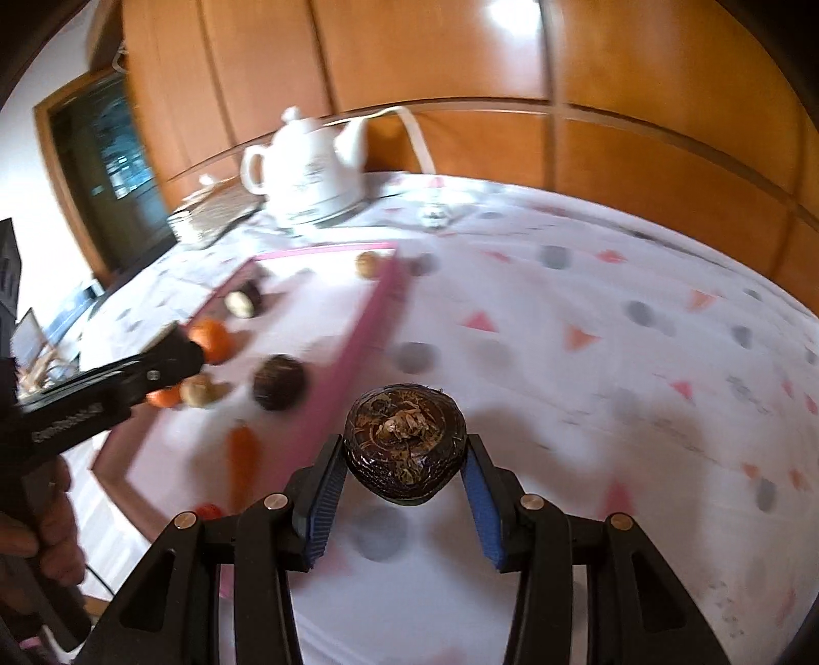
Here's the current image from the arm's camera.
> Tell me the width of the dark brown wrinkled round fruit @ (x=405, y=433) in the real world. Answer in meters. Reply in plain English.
Edge to edge, the dark brown wrinkled round fruit @ (x=405, y=433) spans 0.043 m.
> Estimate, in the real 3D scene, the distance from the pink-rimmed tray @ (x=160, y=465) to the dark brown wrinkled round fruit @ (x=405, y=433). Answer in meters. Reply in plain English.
The distance of the pink-rimmed tray @ (x=160, y=465) from the dark brown wrinkled round fruit @ (x=405, y=433) is about 0.208 m.
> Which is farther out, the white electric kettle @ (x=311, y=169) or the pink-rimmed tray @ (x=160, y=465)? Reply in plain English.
Of the white electric kettle @ (x=311, y=169) and the pink-rimmed tray @ (x=160, y=465), the one with the larger depth is the white electric kettle.
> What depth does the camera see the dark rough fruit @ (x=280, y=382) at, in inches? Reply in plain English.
From where the picture was taken, the dark rough fruit @ (x=280, y=382) is about 7.4 in away.
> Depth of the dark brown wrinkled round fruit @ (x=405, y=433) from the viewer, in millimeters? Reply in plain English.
The range from the camera to the dark brown wrinkled round fruit @ (x=405, y=433) is 105 mm.
